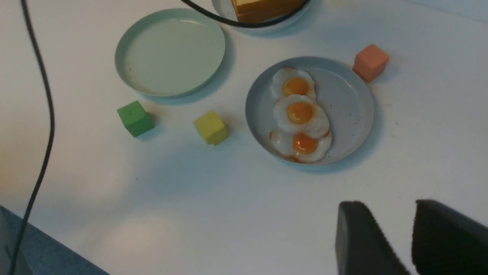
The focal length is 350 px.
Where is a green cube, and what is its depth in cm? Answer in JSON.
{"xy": [136, 119], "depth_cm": 51.3}
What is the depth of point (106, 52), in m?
0.622
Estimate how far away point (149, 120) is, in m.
0.523
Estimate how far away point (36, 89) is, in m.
0.599
